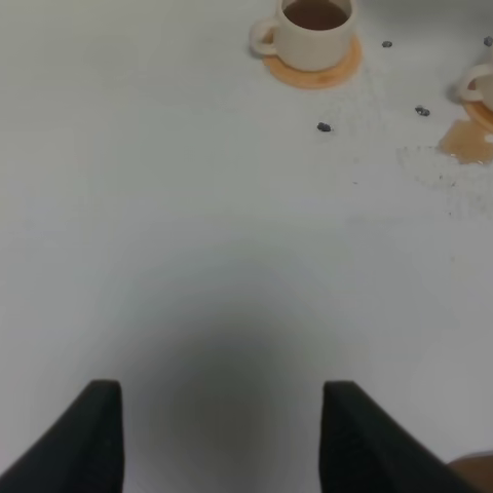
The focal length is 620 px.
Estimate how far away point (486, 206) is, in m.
0.403
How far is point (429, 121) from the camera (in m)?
0.440
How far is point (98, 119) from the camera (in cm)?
44.2
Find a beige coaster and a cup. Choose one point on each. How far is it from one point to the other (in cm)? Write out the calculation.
Beige coaster: pixel (331, 77), depth ≈ 45.8 cm
Cup: pixel (308, 50), depth ≈ 43.9 cm
Offset across the image ≈ 2.4 cm
Depth offset = 45.8 − 43.9 = 1.9 cm
Straight-line distance = √(offset across the image² + depth offset²) = √(2.4² + 1.9²) = 3.1 cm
